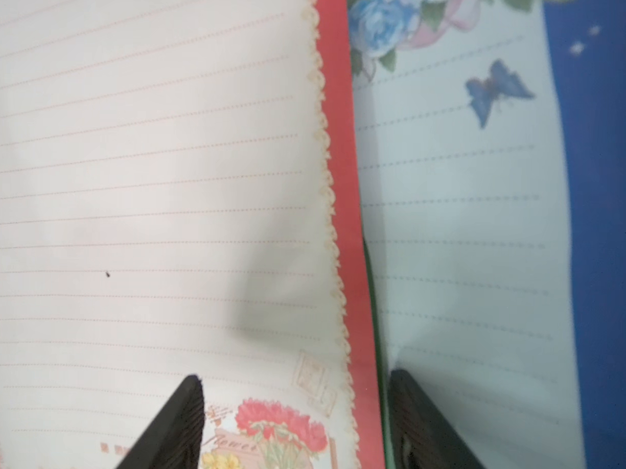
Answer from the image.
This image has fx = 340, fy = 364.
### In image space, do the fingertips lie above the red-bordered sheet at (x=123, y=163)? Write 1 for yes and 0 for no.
0

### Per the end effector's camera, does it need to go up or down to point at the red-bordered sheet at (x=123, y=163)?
Up

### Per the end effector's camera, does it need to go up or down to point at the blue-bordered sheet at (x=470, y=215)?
Up

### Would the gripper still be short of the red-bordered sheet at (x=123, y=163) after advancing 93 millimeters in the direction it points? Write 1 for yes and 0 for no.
0

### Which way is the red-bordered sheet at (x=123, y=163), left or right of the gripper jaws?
Left

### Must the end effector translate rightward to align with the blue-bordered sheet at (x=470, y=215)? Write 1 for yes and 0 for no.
1

